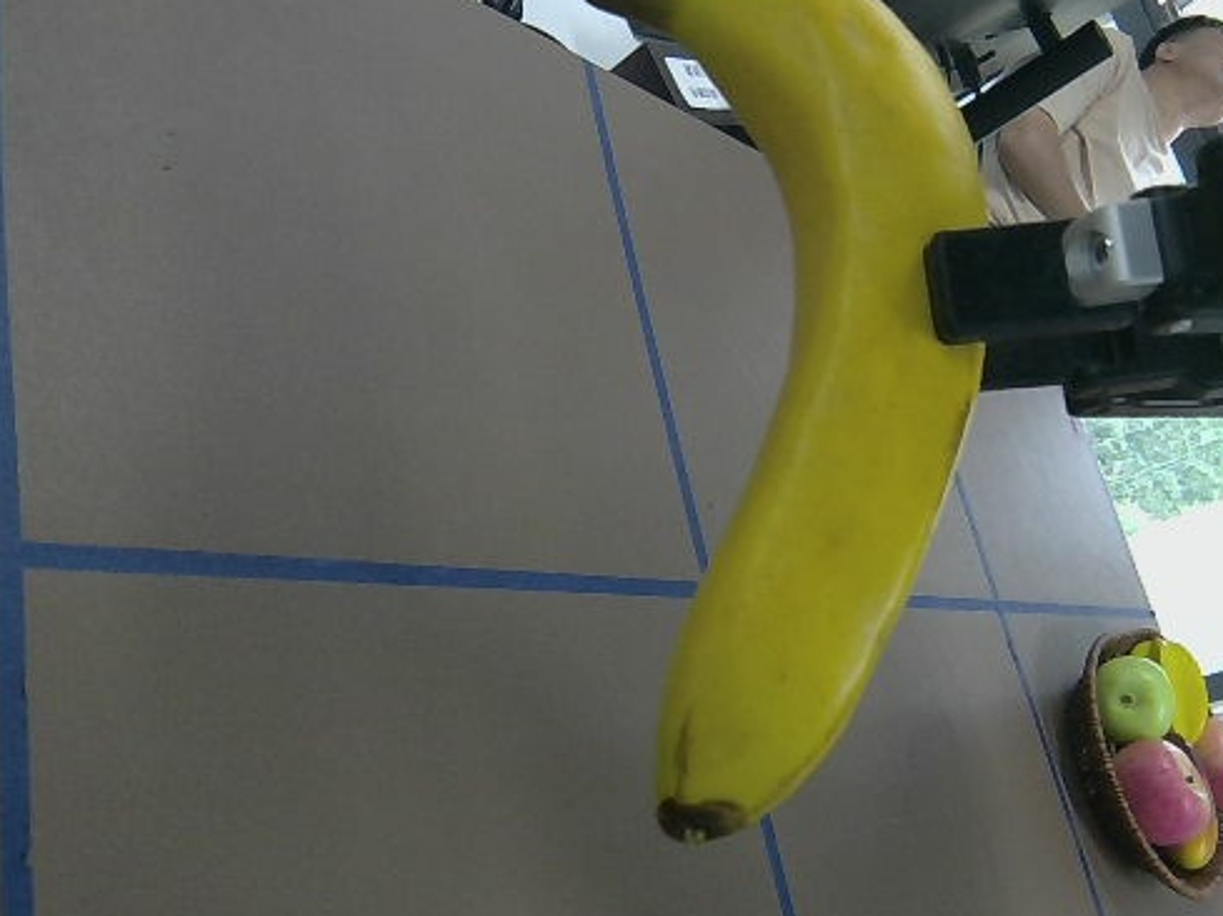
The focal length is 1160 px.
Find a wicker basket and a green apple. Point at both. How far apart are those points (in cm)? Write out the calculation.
Wicker basket: at (1094, 752), depth ~ 95.7 cm
Green apple: at (1134, 684), depth ~ 99.9 cm
Difference across the image ~ 6.9 cm
Depth difference = 99.9 - 95.7 = 4.2 cm
Straight-line distance = sqrt(difference across the image**2 + depth difference**2) = sqrt(6.9**2 + 4.2**2) = 8.1 cm
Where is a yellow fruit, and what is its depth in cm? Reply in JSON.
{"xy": [849, 113], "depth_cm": 23.7}
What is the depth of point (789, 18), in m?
0.242
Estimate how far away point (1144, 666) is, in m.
1.013
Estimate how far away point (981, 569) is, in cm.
99.2
